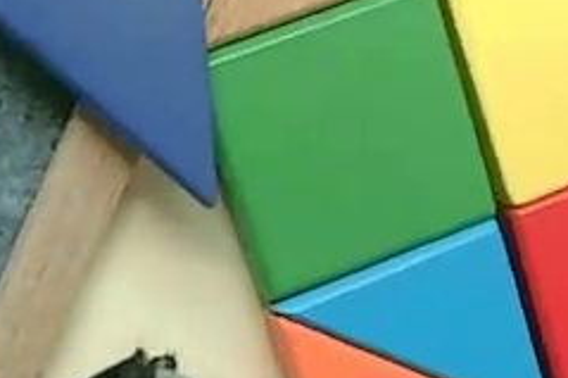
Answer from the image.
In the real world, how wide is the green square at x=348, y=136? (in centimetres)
4 cm
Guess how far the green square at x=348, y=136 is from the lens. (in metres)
0.15 m
